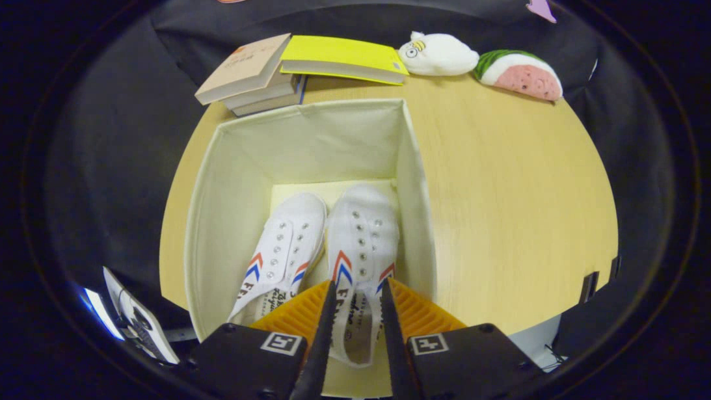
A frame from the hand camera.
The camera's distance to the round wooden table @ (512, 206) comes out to 269 millimeters.
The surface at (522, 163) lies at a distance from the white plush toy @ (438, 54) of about 306 millimeters.
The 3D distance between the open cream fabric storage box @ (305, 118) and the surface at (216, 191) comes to 125 millimeters.
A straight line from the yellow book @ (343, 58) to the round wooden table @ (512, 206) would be 428 millimeters long.
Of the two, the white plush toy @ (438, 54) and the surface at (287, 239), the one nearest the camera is the surface at (287, 239).
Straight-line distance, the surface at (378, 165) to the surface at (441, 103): 267 millimeters.
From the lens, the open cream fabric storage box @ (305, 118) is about 178 millimeters away.
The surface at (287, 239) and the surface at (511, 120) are 504 millimeters apart.
